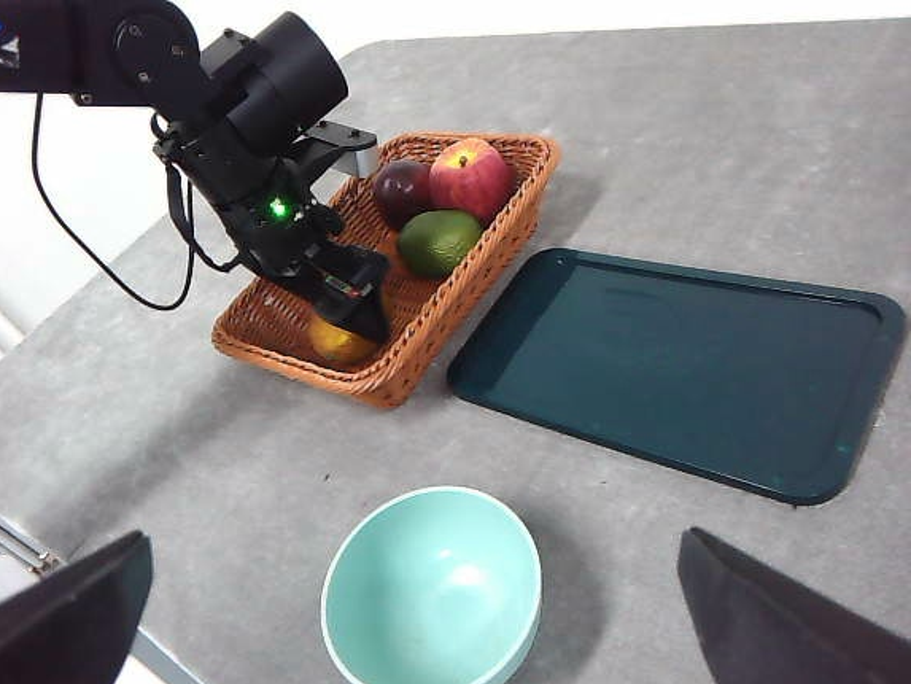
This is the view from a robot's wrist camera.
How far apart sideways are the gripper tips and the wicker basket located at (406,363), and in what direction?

7 mm to the left

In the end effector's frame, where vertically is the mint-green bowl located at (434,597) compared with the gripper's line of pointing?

198 mm down

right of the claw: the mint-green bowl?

yep

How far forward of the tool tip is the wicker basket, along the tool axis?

381 mm

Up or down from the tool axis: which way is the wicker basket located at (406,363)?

down

